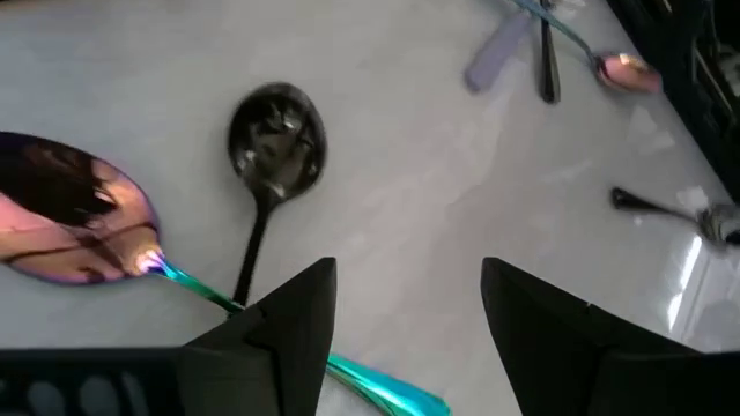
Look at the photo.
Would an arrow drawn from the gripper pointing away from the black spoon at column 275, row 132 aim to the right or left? right
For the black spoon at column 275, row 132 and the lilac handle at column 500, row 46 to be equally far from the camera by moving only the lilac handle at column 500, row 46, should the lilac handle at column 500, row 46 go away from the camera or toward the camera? toward the camera
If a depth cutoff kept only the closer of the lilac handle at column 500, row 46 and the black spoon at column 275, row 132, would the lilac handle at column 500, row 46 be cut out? yes
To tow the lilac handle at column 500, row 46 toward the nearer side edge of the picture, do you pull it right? yes
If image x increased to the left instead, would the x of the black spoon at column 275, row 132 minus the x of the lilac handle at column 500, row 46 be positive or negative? positive
